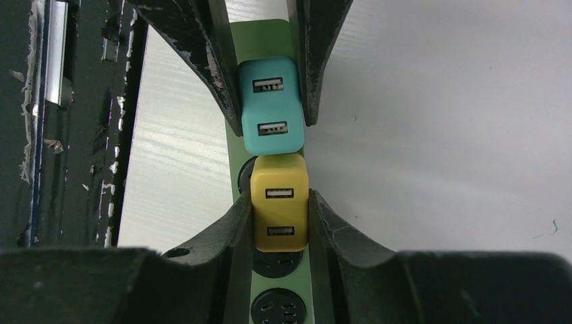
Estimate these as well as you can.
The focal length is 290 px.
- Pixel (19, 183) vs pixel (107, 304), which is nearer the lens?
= pixel (107, 304)
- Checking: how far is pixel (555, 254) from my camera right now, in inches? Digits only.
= 8.1
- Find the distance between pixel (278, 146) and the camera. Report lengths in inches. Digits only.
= 4.9
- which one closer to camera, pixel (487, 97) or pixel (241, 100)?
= pixel (241, 100)
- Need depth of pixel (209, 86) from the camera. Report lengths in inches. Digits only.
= 4.2
